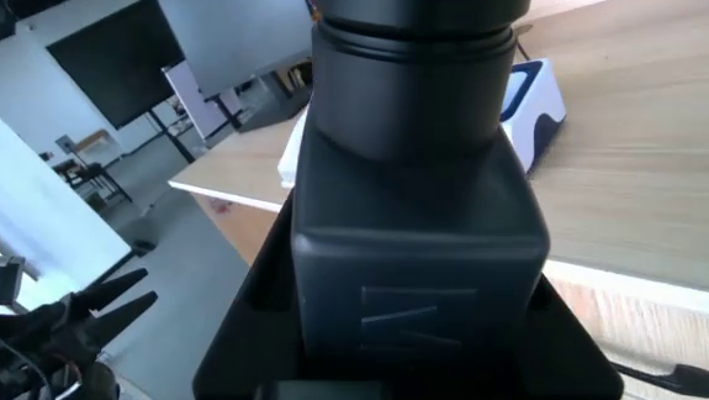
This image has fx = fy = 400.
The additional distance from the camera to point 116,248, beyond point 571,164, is 130.2 inches.
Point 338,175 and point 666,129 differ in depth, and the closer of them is point 338,175.
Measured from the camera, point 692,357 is 9.8 inches away.
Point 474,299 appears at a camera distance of 2.4 inches.
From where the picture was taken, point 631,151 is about 13.4 inches away.
